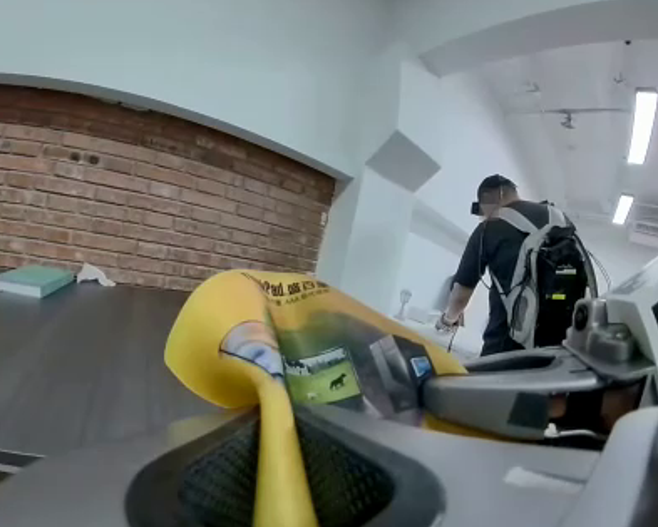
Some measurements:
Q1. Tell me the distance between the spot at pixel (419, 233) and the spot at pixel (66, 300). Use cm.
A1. About 200.8 cm

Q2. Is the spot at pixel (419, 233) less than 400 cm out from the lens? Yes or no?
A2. Yes

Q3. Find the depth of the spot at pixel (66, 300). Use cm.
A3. About 45.4 cm

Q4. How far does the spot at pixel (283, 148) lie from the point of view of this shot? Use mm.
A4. About 987 mm

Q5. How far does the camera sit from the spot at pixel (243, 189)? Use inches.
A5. About 39.9 in

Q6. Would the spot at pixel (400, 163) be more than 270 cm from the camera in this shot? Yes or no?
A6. No

